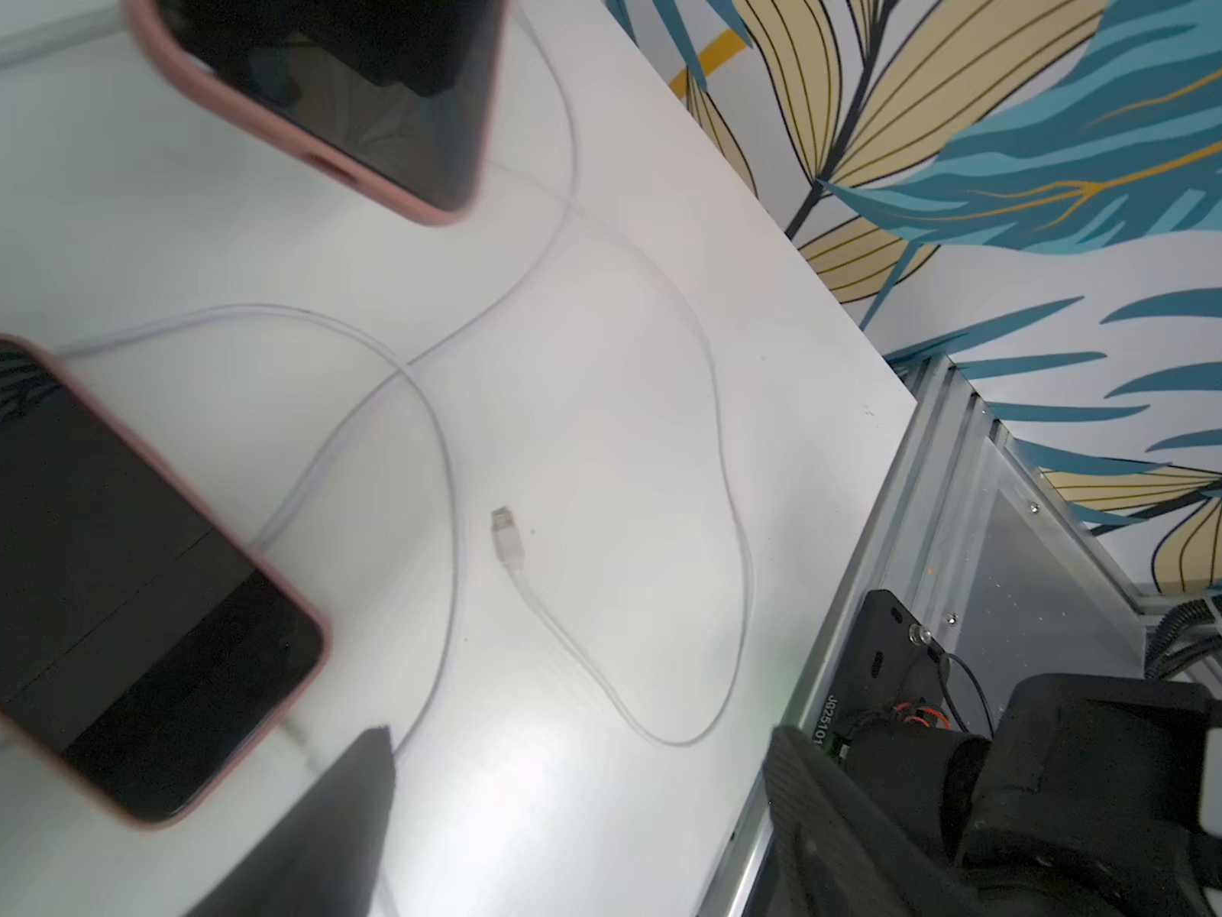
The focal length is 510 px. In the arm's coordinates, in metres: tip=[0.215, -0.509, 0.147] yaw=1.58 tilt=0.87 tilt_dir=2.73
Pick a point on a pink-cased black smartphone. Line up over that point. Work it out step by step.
Pink-cased black smartphone: pixel (41, 562)
Going straight down, the gripper lands at: (436, 681)
Gap right in the picture: about -0.127 m
Gap up in the picture: about 0.039 m
Picture right, in the arm's axes = (cos(yaw), sin(yaw)) = (cos(1.58), sin(1.58)) = (-0.009, 1.000)
Picture up, in the arm's axes = (-sin(yaw), cos(yaw)) = (-1.000, -0.009)
Move = gap right * picture right + gap up * picture up = -0.127 * (-0.009, 1.000) + 0.039 * (-1.000, -0.009) = (-0.038, -0.127) m
New position = tip + move = (0.215, -0.509) + (-0.038, -0.127) = (0.177, -0.636) m
Distance to move = sqrt((-0.038)^2 + (-0.127)^2) = 0.133 m
Lined up before the move (within 0.02 m)? 0.133 >= 0.02, so no
